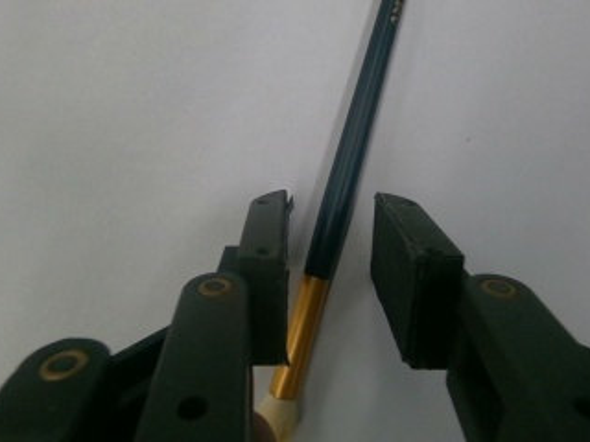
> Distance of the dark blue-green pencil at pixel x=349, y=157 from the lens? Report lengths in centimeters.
The camera is 11.3 centimeters from the dark blue-green pencil at pixel x=349, y=157.
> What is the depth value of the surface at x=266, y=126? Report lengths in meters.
I'd estimate 0.116 meters.
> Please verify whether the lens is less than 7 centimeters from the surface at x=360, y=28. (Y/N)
N.
